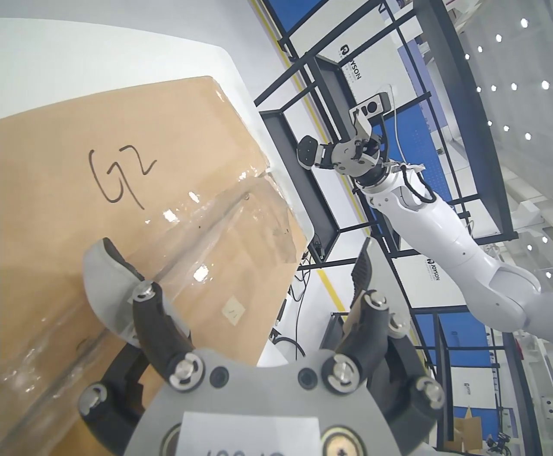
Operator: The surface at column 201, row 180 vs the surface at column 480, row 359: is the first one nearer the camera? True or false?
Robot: true
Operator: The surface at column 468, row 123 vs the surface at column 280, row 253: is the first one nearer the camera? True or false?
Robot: false
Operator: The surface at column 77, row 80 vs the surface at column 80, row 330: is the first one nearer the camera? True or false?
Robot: false
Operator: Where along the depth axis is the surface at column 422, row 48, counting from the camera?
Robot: 193.2 centimeters
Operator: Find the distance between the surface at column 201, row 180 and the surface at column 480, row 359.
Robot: 495.1 centimeters
